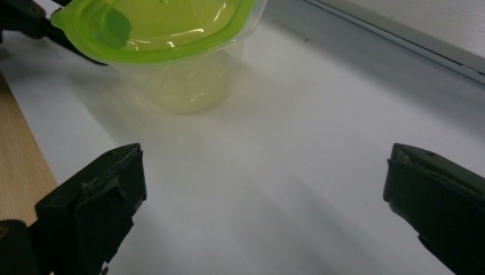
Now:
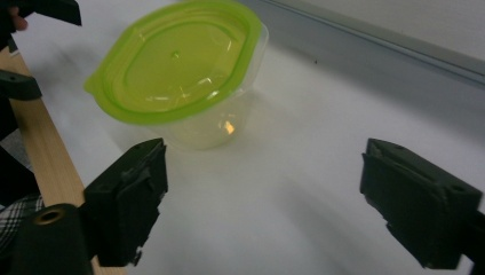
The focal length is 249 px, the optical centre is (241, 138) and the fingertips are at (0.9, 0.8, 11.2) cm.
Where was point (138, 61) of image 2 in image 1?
[120, 2]
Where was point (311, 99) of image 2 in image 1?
[301, 73]
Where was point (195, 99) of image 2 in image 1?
[182, 43]
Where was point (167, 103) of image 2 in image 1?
[148, 46]
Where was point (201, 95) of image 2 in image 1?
[190, 41]
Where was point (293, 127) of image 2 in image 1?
[282, 99]
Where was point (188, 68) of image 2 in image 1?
[177, 16]
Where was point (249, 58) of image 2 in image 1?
[249, 10]
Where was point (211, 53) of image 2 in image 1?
[205, 4]
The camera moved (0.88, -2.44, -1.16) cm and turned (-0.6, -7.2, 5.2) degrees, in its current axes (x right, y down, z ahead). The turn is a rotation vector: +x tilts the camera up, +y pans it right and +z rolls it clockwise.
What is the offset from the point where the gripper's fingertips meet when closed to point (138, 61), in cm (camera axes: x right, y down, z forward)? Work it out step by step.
In image 1: (120, 2)
Lens distortion: small
Corrected for the turn = (120, 2) rotated by (0.6, 7.2, -5.2) degrees = (145, 16)
Parallax in y = 16 − 61 = -45 px
Pixels from centre = 16 − 138 = -122 px
Depth = (focal length × move down − pixels from centre × move ahead) / parallax = (249 × (-2.44) − (-122) × (-1.16)) / (-45) = (-607.56 − 141.52) / (-45) = -749.08 / (-45) = 16.6 cm
Right of the camera = (x − centre x) × depth / focal length = (138 − 241) × 16.6 / 249 = -6.9 cm
Down from the camera = (y − centre y) × depth / focal length = (61 − 138) × 16.6 / 249 = -5.1 cm
Offset = (right, down, depth) − fingertips = (-6.9, -5.1, 16.6) − (0.9, 0.8, 11.2) = (-7.8, -5.9, 5.4) cm
Between the fingers? no
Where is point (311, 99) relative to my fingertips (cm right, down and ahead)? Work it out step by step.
In image 1: (301, 73)
Lens distortion: small
Corrected for the turn = (301, 73) rotated by (0.6, 7.2, -5.2) degrees = (329, 61)
Parallax in y = 61 − 99 = -38 px
Pixels from centre = 61 − 138 = -77 px
Depth = (focal length × move down − pixels from centre × move ahead) / parallax = (249 × (-2.44) − (-77) × (-1.16)) / (-38) = (-607.56 − 89.32) / (-38) = -696.88 / (-38) = 18.3 cm
Right of the camera = (x − centre x) × depth / focal length = (311 − 241) × 18.3 / 249 = 5.1 cm
Down from the camera = (y − centre y) × depth / focal length = (99 − 138) × 18.3 / 249 = -2.9 cm
Offset = (right, down, depth) − fingertips = (5.1, -2.9, 18.3) − (0.9, 0.8, 11.2) = (4.2, -3.7, 7.1) cm
Between the fingers? no
